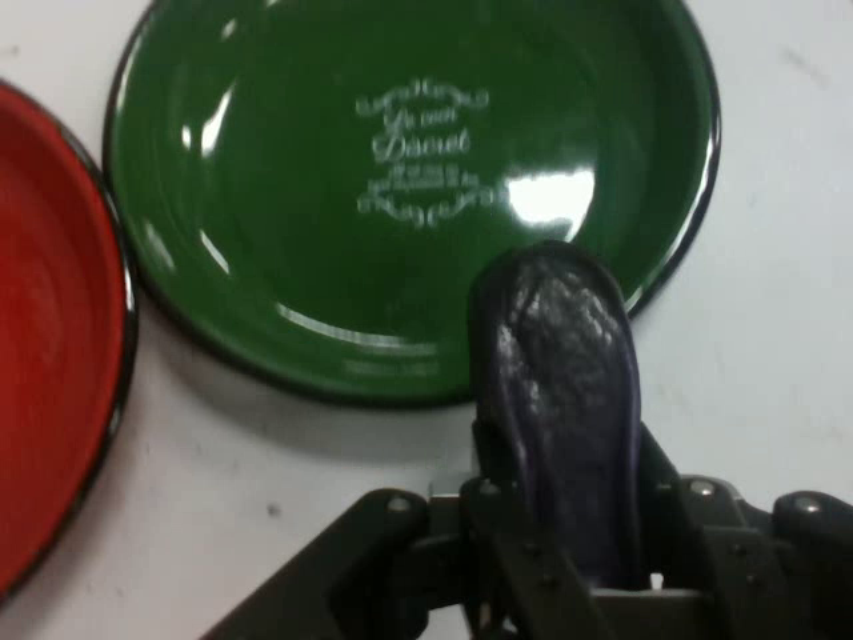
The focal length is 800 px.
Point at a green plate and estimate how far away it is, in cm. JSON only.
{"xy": [321, 163], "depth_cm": 31.3}
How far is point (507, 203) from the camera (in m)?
0.306
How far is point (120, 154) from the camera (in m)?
0.293
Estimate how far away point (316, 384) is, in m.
0.274
